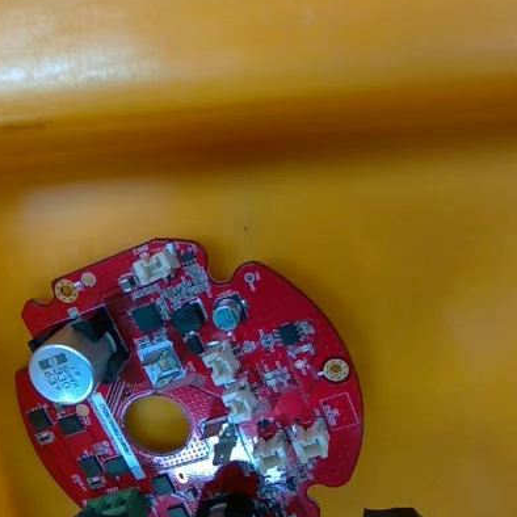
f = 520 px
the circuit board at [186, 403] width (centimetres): 9
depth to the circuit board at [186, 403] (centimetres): 13
